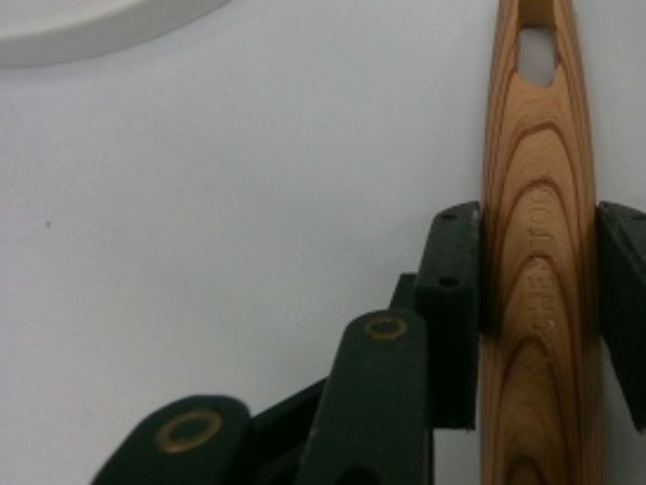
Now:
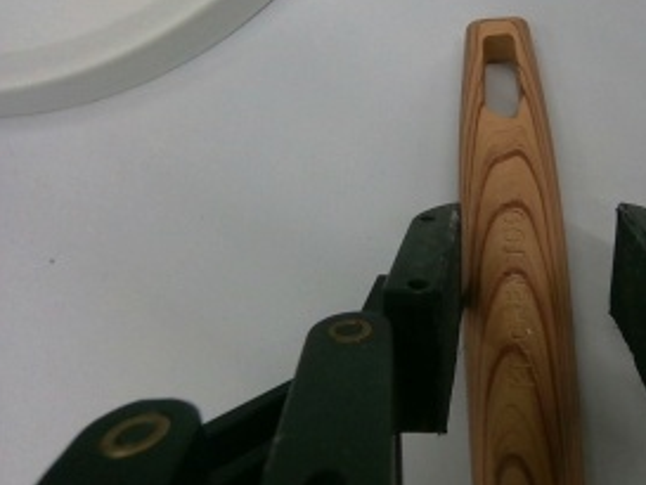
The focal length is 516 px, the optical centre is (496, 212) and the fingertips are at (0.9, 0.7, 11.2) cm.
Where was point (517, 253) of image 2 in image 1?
[543, 235]
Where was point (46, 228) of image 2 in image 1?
[44, 188]
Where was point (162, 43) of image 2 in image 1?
out of view
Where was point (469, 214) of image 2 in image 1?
[493, 190]
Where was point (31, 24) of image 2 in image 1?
out of view
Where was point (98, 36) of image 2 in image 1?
out of view
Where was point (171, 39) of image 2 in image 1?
out of view
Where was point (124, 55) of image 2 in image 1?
[131, 7]
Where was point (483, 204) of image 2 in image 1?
[509, 181]
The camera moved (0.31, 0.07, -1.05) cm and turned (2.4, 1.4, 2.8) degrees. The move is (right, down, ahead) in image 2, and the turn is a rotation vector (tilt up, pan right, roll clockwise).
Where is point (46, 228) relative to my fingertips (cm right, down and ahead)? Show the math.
Same point in image 1: (44, 188)
Lens distortion: small
With the camera's turn undone = (44, 188) rotated by (-2.4, -1.4, -2.8) degrees = (21, 232)
Shift in x = 21 - 46 = -25 px
Pixels from centre = 21 - 496 = -475 px
Depth = (focal length * move right - pixels from centre * move ahead) / shift = (516 * 0.31 - (-475) * (-1.05)) / (-25) = (159.96 - 498.75) / (-25) = -338.79 / (-25) = 13.6 cm
Right of the camera = (x - centre x) * depth / focal length = (46 - 496) * 13.6 / 516 = -11.9 cm
Down from the camera = (y - centre y) * depth / focal length = (228 - 212) * 13.6 / 516 = 0.4 cm
From the fingertips = (right, down, depth) - fingertips = (-11.9, 0.4, 13.6) - (0.9, 0.7, 11.2) = (-12.8, -0.3, 2.4) cm
Between the fingers? no
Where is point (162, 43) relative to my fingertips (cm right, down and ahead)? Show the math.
Same point in image 1: out of view, so can't triangulate
Depth by eye: about 13.6 cm
Right of the camera = (x - centre x) * depth / focal length = (162 - 496) * 13.6 / 516 = -8.8 cm
Down from the camera = (y - centre y) * depth / focal length = (43 - 212) * 13.6 / 516 = -4.5 cm
From the fingertips = (right, down, depth) - fingertips = (-8.8, -4.5, 13.6) - (0.9, 0.7, 11.2) = (-9.7, -5.2, 2.4) cm
Between the fingers? no
